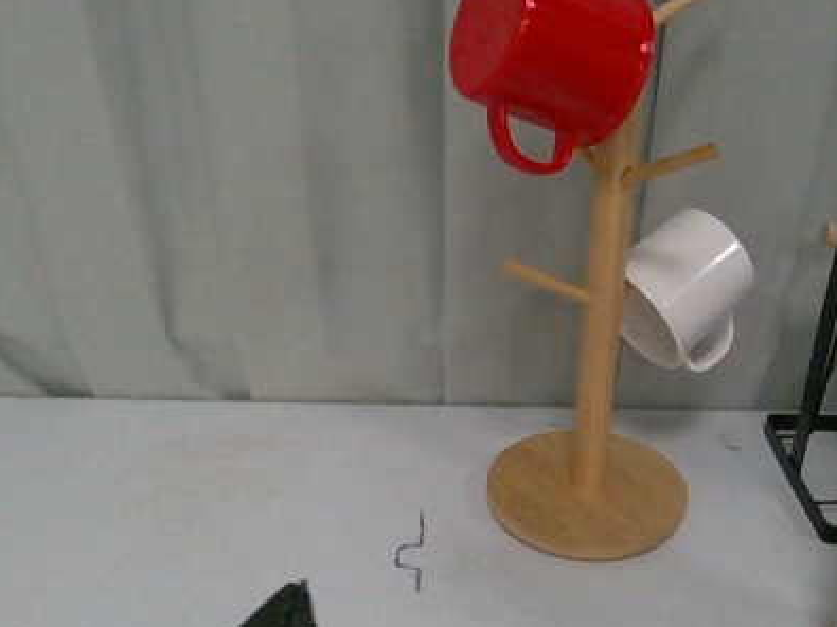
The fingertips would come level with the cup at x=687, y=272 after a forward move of 0.365 m.
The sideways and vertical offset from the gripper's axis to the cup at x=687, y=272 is 0.102 m to the right and 0.096 m down.
